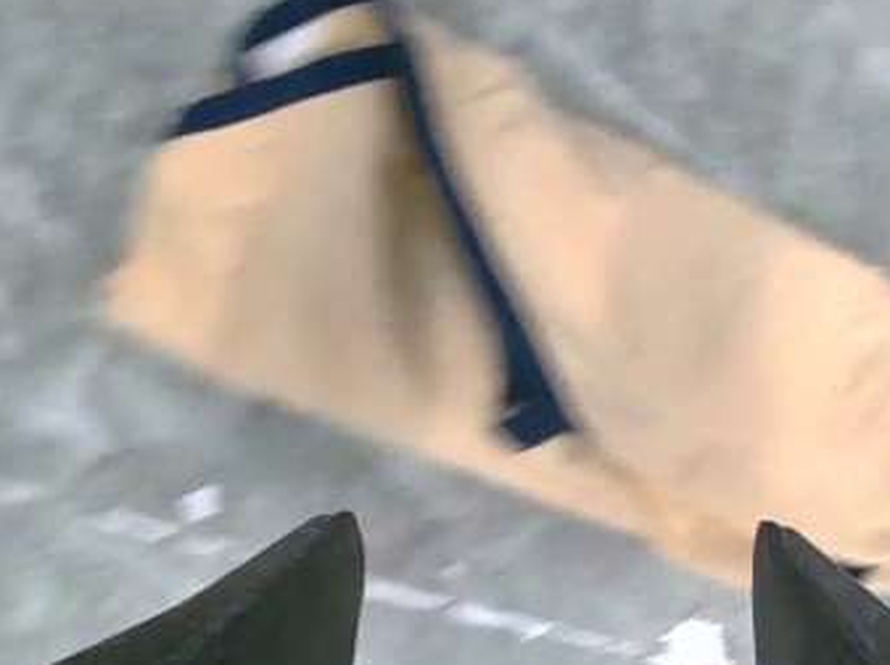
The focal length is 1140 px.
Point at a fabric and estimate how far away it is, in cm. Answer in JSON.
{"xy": [421, 259], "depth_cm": 25.7}
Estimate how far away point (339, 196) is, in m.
0.25
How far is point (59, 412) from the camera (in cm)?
26.0
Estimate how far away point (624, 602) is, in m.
0.29
